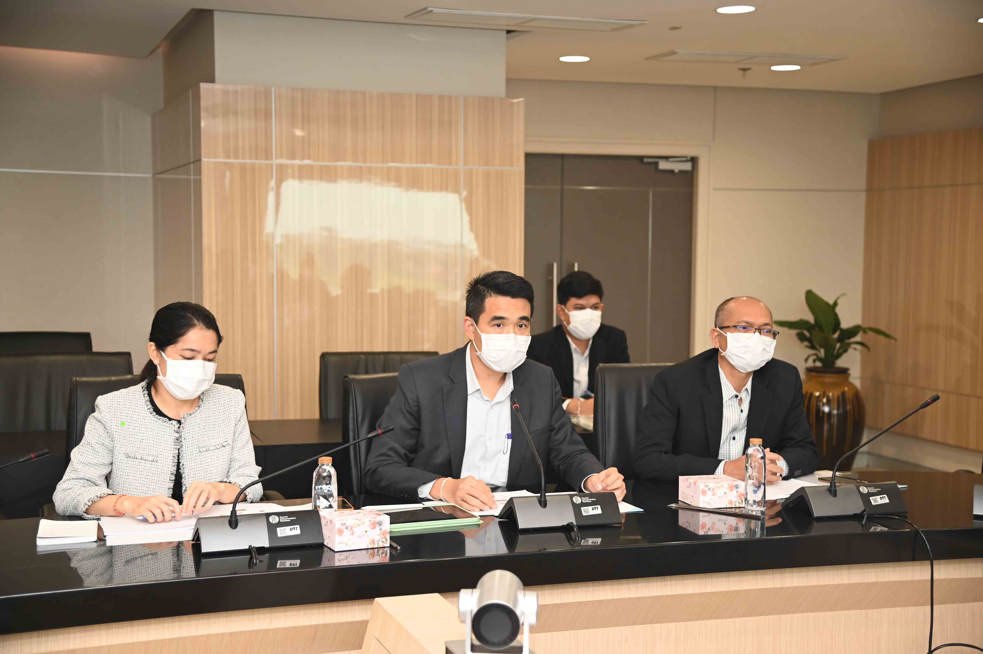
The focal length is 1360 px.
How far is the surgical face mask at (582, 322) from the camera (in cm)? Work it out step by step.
Edge pixels: (567, 324), (600, 324)
True span ≈ 12.6 cm
Span in the image = 600 - 567 = 33 px
Distance = focal length * true span / span in the image = 1360 * 12.6 / 33 = 519.3 cm
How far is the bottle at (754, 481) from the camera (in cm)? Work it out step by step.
Edge pixels: (757, 438), (756, 513)
True span ≈ 18.9 cm
Span in the image = sqrt((757 - 756)^2 + (513 - 438)^2) = 75 px
Distance = focal length * true span / span in the image = 1360 * 18.9 / 75 = 342.7 cm
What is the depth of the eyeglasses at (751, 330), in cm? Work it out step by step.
Edge pixels: (716, 327), (776, 337)
True span ≈ 17.6 cm
Span in the image = sqrt((776 - 716)^2 + (337 - 327)^2) = 61 px
Distance = focal length * true span / span in the image = 1360 * 17.6 / 61 = 392.4 cm
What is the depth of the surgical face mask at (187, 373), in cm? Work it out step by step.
Edge pixels: (158, 371), (213, 382)
True span ≈ 14.6 cm
Span in the image = sqrt((213 - 158)^2 + (382 - 371)^2) = 56 px
Distance = focal length * true span / span in the image = 1360 * 14.6 / 56 = 354.6 cm
